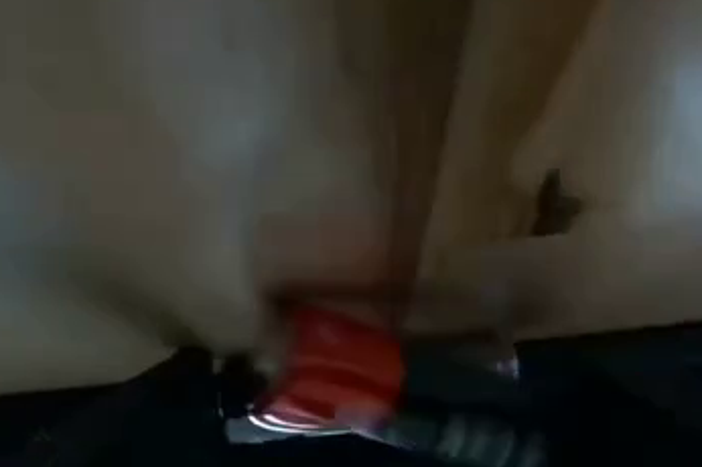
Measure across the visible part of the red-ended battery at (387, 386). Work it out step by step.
True size ≈ 3.5 cm
Edges: (281, 364), (515, 413)
Size in pixels = √((515 − 281)² + (413 − 364)²) = 239 px
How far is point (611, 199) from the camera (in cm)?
7.5
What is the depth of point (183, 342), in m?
0.102
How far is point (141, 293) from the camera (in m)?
0.088
